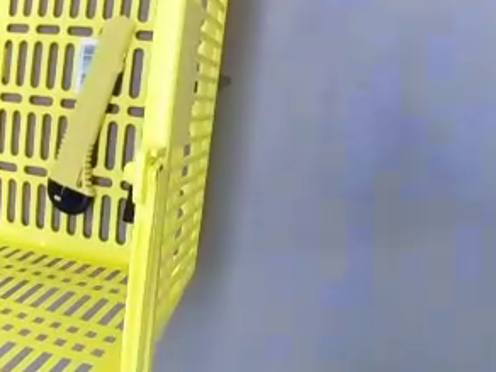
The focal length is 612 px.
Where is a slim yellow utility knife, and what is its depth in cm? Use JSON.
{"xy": [87, 121], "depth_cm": 42.2}
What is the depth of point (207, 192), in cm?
42.9
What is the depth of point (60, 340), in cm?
33.9
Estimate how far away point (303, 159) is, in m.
0.409
